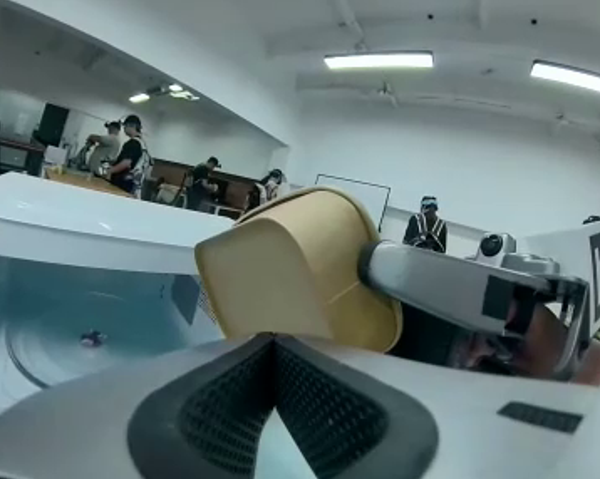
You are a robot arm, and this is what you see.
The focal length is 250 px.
**The spot at (505, 144) and the container near (292, 267): which of them is farther from the lens? Reply in plain English.**
Farther: the spot at (505, 144)

**Let me know the depth of the spot at (111, 340). Reply in plain English.**
It's roughly 32 cm from the lens.

**closest to cam between the spot at (121, 89) and the spot at (49, 293)? Reply in plain English.**
That would be the spot at (49, 293).

**Estimate the real-world distance between the container near (292, 267) and the spot at (49, 293). Reply in plain English.**
50 cm or so.

**What depth does the camera see the spot at (285, 29) at? Reply in plain English.**
I'd say 279 cm.

**Nearer to camera: the spot at (171, 25), or the spot at (228, 158)? Reply in plain English.**
It looks like the spot at (171, 25) is nearer.

**The spot at (171, 25) from the spot at (111, 340), distance? Reply in plain English.**
Approximately 324 cm.

